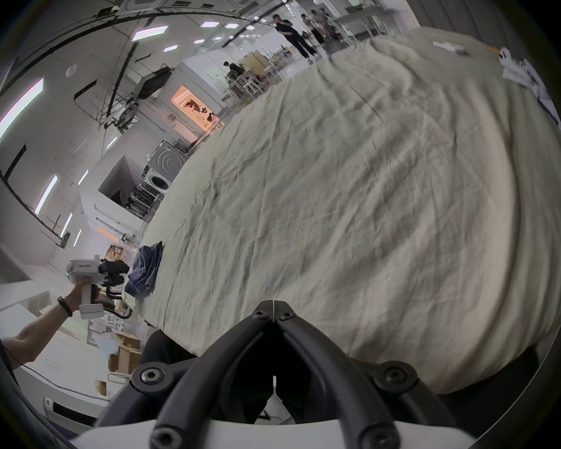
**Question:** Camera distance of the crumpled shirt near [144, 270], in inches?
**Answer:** Maybe 16.2 in.

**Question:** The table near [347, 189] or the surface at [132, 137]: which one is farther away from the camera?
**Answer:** The surface at [132, 137], it's more distant.

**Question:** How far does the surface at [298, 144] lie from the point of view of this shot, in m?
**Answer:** Close to 0.284 m.

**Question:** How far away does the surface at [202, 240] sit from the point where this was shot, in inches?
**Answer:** Roughly 12.6 in.

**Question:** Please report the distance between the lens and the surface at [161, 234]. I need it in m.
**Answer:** Approximately 0.580 m.

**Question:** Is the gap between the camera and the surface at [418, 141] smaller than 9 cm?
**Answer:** no

